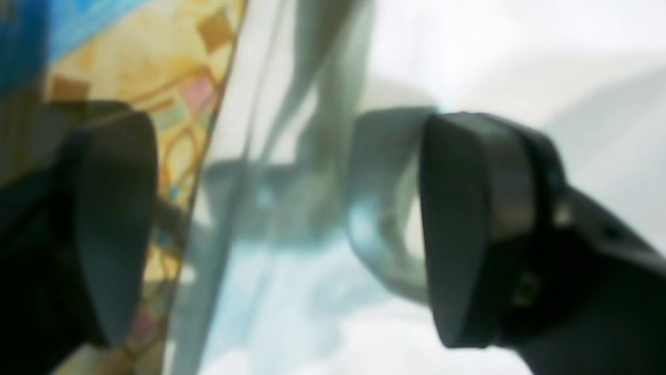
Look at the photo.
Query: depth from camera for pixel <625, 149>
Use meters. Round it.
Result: approximately 0.15m
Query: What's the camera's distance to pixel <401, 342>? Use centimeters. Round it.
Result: approximately 17cm
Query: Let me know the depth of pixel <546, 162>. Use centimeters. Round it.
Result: approximately 8cm
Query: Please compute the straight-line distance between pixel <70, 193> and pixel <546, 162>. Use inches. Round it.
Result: approximately 3in
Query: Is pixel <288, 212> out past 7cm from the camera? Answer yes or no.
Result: yes
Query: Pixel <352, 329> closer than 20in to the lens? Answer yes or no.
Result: yes
